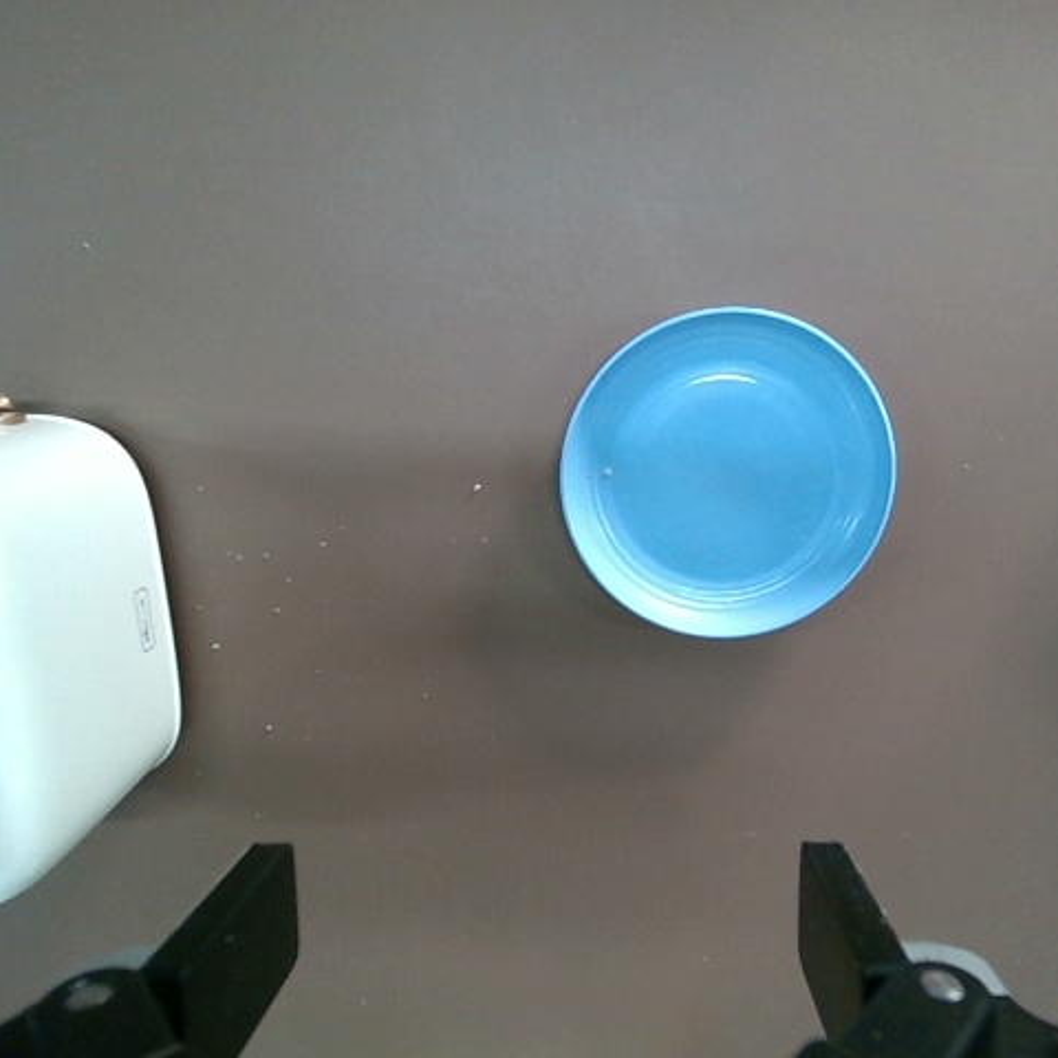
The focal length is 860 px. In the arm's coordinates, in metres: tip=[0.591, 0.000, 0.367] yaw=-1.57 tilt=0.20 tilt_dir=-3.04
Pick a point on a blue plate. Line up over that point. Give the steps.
Blue plate: pixel (726, 474)
Going straight down, the gripper lands at: (573, 477)
Gap right in the image ≈ 0.092 m
Gap up in the image ≈ -0.004 m
Image right, in the arm's axes = (cos(yaw), sin(yaw)) = (cos(-1.57), sin(-1.57)) = (0.001, -1.000)
Image up, in the arm's axes = (-sin(yaw), cos(yaw)) = (1.000, 0.001)
Move = gap right * image right + gap up * image up = 0.092 * (0.001, -1.000) + (-0.004) * (1.000, 0.001) = (-0.004, -0.092) m
Target = tip + move = (0.591, 0.000) + (-0.004, -0.092) = (0.587, -0.092) m
Length of the move = sqrt((-0.004)^2 + (-0.092)^2) = 0.092 m
Lined up to begin with (within 0.02 m)? 0.092 >= 0.02, so no
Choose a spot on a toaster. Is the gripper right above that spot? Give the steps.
Toaster: pixel (27, 552)
Going straight down, the gripper lands at: (573, 477)
Gap right in the image ≈ -0.254 m
Gap up in the image ≈ -0.005 m
Image right, in the arm's axes = (cos(yaw), sin(yaw)) = (cos(-1.57), sin(-1.57)) = (0.001, -1.000)
Image up, in the arm's axes = (-sin(yaw), cos(yaw)) = (1.000, 0.001)
Move = gap right * image right + gap up * image up = -0.254 * (0.001, -1.000) + (-0.005) * (1.000, 0.001) = (-0.005, 0.254) m
Target = tip + move = (0.591, 0.000) + (-0.005, 0.254) = (0.586, 0.254) m
Length of the move = sqrt((-0.005)^2 + 0.254^2) = 0.254 m
Lined up (within 0.02 m)? 0.254 >= 0.02, so no
